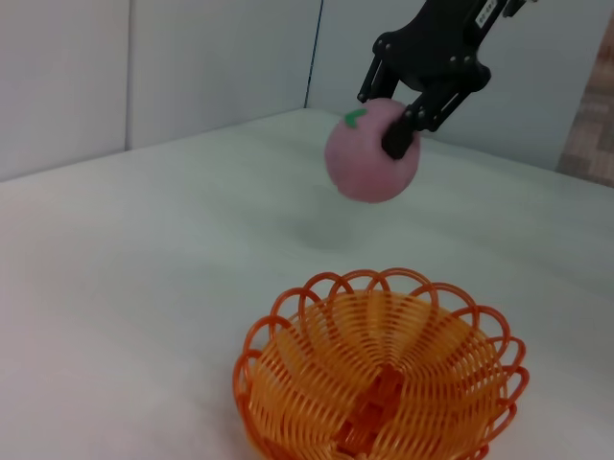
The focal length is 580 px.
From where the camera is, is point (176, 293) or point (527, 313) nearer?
point (176, 293)

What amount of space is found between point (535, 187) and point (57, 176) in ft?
1.739

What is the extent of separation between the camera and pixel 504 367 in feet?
0.966

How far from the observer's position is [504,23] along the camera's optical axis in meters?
0.754

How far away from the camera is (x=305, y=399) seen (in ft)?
0.928

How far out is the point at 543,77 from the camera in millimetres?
760

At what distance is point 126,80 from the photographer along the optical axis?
56.4 centimetres

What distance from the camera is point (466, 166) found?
29.32 inches

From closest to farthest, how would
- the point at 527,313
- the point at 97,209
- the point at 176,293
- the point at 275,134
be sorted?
the point at 176,293, the point at 527,313, the point at 97,209, the point at 275,134

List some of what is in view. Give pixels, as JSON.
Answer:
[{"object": "peach", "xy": [369, 162]}]

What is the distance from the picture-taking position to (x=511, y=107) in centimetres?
78.6

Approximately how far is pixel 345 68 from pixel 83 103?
1.400 ft

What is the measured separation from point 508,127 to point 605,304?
401 mm

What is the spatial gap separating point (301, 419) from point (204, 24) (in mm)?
485

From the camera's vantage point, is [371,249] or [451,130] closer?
[371,249]

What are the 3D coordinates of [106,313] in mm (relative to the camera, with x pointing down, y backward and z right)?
(47, -341, -112)

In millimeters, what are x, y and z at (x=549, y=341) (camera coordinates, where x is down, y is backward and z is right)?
(71, -387, 163)

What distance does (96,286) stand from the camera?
1.199 feet
